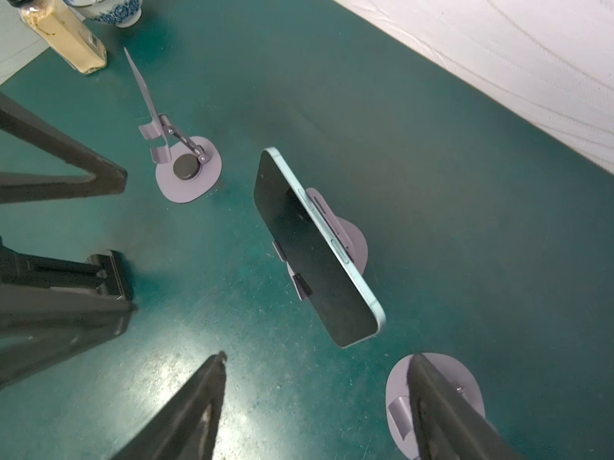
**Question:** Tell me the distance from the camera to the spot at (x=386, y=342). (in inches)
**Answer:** 9.8 inches or so.

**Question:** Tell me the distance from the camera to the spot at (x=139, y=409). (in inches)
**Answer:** 10.5 inches or so.

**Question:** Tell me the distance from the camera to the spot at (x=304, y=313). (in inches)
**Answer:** 10.5 inches or so.

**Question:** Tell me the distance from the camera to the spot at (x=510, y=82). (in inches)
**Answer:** 11.2 inches or so.

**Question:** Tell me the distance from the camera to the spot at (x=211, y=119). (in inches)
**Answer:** 13.9 inches or so.

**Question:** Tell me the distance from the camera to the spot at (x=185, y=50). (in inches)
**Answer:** 15.5 inches or so.

